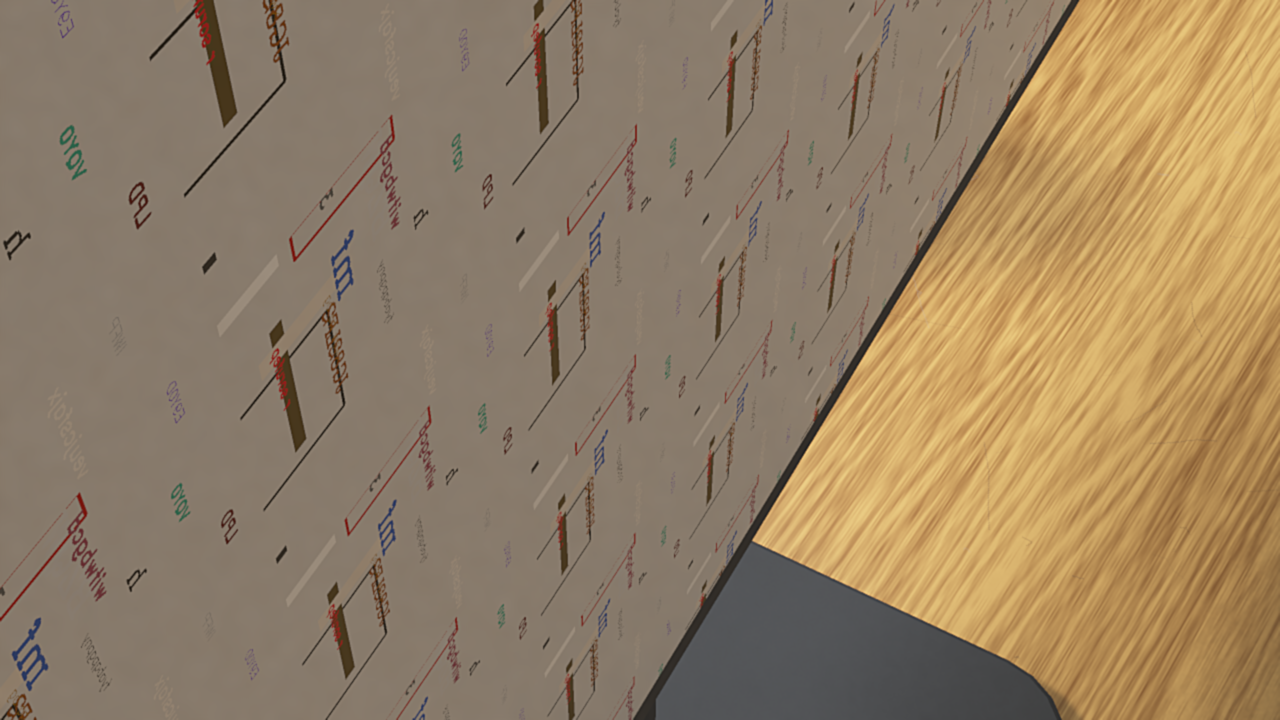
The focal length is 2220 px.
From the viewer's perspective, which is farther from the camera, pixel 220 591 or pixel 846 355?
pixel 846 355

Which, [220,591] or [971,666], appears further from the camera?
[971,666]

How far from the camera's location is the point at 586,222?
319mm

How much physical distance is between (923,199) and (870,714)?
147 millimetres

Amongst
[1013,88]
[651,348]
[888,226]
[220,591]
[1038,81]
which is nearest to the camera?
[220,591]

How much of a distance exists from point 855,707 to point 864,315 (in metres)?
0.125

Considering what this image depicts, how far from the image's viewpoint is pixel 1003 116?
58.3 centimetres

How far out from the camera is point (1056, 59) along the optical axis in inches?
29.39

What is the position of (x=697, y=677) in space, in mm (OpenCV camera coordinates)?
(16, 86, 598)

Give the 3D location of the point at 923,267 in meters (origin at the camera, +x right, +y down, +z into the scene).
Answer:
(0.089, -0.029, 0.694)

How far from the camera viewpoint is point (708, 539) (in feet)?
1.543

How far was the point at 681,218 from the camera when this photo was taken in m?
0.360

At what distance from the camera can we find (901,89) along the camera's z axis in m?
0.463

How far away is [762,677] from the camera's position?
59.9 centimetres

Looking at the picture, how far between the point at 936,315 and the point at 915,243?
143 mm

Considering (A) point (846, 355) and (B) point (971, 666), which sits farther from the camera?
(B) point (971, 666)

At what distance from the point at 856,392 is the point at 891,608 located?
80 millimetres

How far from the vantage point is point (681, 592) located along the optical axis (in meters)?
0.468

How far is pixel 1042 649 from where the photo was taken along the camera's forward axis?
615mm

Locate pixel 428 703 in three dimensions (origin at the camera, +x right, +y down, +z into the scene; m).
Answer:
(-0.033, 0.053, 0.343)

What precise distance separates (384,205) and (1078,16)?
0.544m

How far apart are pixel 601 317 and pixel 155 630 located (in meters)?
0.115

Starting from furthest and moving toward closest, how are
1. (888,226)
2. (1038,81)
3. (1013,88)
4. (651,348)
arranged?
1. (1038,81)
2. (1013,88)
3. (888,226)
4. (651,348)
